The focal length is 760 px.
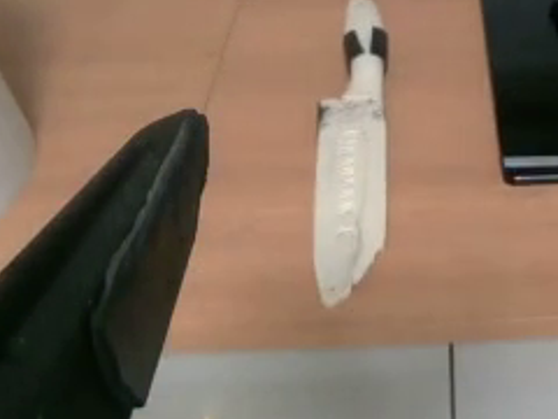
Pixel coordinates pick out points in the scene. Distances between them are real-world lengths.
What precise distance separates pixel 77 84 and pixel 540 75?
0.28 meters

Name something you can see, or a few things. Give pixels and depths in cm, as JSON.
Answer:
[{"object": "knife", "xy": [347, 161], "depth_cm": 39.5}]

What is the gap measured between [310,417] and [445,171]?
158mm

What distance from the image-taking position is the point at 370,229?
0.37 meters

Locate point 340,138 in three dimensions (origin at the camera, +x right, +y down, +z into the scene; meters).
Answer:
(0.033, -0.038, 0.407)

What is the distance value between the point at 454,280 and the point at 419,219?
0.126 ft

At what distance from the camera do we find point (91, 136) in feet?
1.47

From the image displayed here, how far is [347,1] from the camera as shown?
503 mm

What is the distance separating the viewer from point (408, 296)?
1.179 ft

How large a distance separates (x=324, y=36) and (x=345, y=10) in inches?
1.29

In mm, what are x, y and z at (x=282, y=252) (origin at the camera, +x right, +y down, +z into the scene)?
(3, 20, 368)

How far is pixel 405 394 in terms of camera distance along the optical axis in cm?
40.8

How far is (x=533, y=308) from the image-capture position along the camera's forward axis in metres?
0.34

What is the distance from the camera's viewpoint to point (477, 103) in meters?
0.43

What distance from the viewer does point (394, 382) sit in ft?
1.30
